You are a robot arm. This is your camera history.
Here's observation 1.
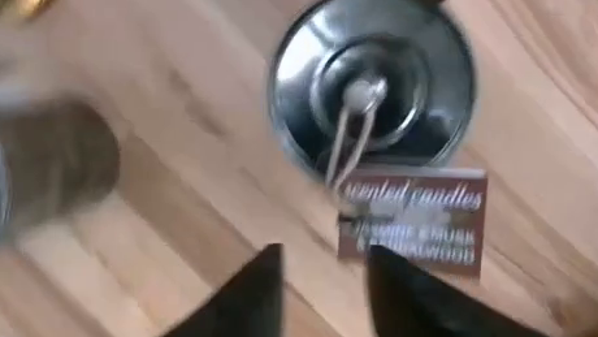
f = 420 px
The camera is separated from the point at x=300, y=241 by 10.3 in.
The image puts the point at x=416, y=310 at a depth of 2.9 in.
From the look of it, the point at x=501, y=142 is 9.1 in from the camera.
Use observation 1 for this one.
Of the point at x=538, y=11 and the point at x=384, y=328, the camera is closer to the point at x=384, y=328.
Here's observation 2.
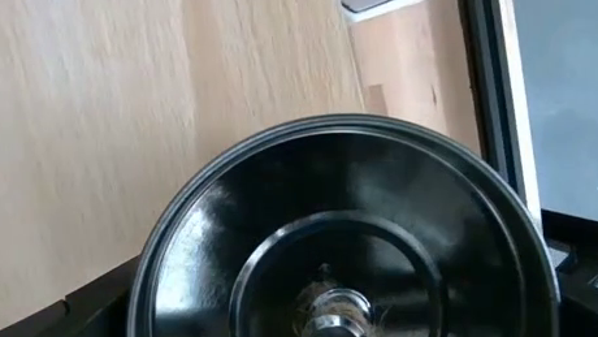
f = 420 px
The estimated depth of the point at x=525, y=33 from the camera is 47.6 in.
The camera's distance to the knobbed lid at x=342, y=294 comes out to 2.9 in.
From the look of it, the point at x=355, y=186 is 3.0 in from the camera.
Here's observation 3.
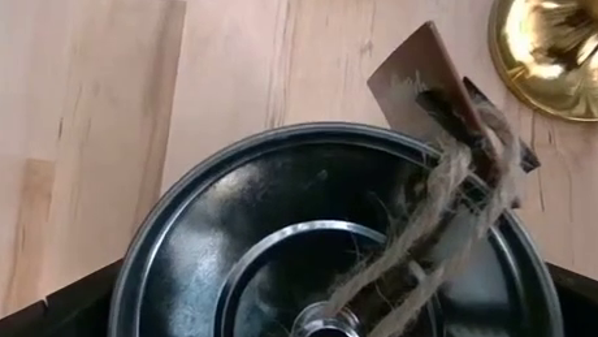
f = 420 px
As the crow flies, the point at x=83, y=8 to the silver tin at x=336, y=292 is 6.2 in.
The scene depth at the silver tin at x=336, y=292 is 3.1 in.
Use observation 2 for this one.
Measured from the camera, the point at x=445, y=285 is 3.1 in away.
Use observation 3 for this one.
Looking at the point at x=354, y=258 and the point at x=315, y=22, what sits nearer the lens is the point at x=354, y=258.
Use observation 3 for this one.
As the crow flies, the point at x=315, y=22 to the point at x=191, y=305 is 4.8 in.
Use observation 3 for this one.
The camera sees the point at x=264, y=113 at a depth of 6.4 in.
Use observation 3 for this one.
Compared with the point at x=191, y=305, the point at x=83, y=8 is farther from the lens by 3.5 in.
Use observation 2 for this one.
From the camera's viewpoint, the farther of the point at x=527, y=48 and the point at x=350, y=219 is the point at x=527, y=48.
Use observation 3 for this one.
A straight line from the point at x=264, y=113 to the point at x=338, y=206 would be 3.5 in long.
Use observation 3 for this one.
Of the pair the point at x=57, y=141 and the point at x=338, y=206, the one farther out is the point at x=57, y=141.
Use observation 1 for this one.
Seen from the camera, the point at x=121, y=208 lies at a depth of 10.9 in.
